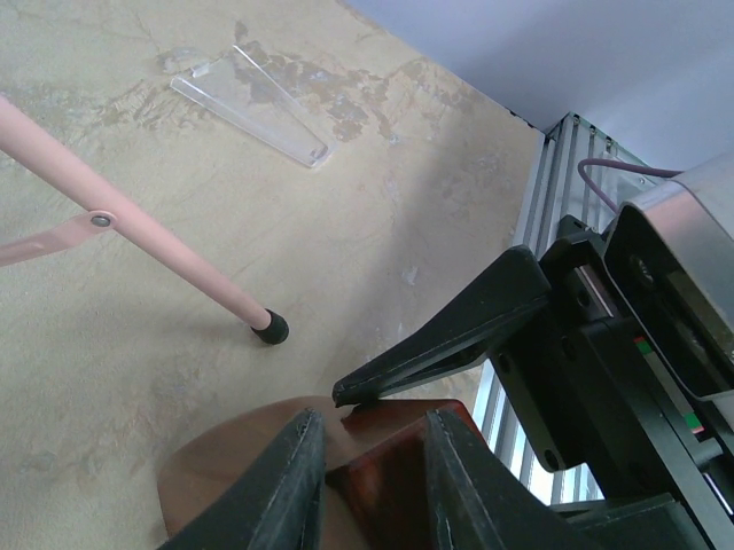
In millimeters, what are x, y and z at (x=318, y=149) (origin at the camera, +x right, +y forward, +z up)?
(-46, 414, 117)

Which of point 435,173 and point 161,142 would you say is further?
point 435,173

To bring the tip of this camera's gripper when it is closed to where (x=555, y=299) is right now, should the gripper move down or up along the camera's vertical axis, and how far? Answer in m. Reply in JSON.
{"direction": "up", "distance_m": 0.025}

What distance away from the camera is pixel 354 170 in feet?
1.374

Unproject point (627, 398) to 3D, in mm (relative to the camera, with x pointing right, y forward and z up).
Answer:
(74, 126, -35)

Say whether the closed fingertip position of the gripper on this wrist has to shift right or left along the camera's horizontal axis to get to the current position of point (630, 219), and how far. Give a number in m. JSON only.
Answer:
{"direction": "right", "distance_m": 0.059}

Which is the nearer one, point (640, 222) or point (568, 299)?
point (640, 222)

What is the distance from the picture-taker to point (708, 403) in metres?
0.127

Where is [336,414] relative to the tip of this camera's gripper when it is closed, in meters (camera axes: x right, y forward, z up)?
(-0.013, 0.064, -0.015)

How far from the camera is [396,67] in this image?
53.1 cm

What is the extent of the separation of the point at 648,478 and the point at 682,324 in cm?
5.0

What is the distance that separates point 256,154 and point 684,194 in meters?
0.345

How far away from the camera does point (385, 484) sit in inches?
3.64

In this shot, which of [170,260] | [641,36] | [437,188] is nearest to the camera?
[170,260]

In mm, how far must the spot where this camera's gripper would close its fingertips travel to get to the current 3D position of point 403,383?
66

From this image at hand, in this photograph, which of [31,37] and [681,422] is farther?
[31,37]

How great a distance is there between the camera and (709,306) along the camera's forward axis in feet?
0.292

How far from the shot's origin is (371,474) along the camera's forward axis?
9.2 cm

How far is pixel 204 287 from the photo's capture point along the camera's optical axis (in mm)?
229

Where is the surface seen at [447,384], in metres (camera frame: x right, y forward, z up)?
(0.061, 0.346, -0.083)

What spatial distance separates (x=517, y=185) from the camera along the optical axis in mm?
514

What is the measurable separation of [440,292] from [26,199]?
30.8 centimetres

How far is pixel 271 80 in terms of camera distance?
0.434m

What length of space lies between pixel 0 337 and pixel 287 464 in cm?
26.2

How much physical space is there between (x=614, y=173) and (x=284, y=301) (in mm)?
509

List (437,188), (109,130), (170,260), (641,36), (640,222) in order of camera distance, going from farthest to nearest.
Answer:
(641,36), (437,188), (109,130), (170,260), (640,222)

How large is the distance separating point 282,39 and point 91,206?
0.382 meters
